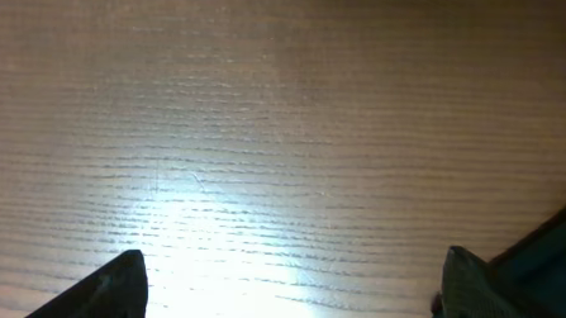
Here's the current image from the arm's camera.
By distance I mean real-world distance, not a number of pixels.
need distance the spot at x=465, y=67 to the spot at x=361, y=38
Roughly is fine. Don't use digits.
five centimetres
distance from camera to the spot at x=515, y=242? Roughly is fine. Don't use digits.
twenty-two centimetres
Estimate how far from the lens the spot at x=361, y=38 is. Roughly is fine. Don't use digits.
nineteen centimetres
